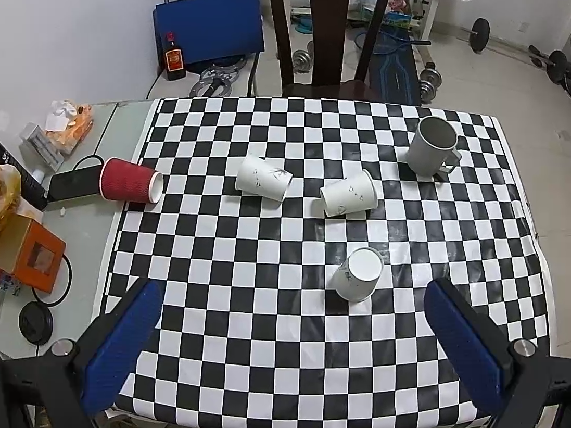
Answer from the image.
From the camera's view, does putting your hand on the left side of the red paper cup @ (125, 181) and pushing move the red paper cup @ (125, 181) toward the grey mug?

yes

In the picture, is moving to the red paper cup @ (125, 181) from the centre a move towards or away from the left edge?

towards

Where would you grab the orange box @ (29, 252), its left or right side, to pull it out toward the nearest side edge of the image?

left

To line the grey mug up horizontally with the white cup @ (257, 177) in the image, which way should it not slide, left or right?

right

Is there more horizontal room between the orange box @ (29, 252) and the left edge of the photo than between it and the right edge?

no

